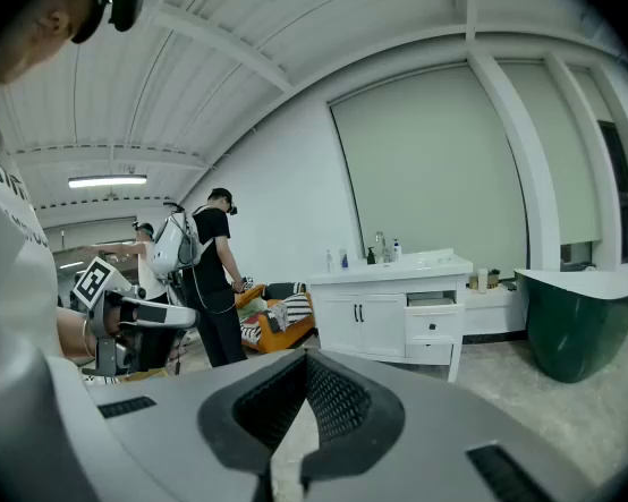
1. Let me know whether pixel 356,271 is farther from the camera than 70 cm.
yes
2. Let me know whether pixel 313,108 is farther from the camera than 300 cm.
no
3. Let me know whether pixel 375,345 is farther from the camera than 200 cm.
no
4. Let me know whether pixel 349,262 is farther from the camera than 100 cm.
yes
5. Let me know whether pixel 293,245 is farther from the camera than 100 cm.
yes
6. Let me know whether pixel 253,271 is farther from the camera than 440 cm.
no
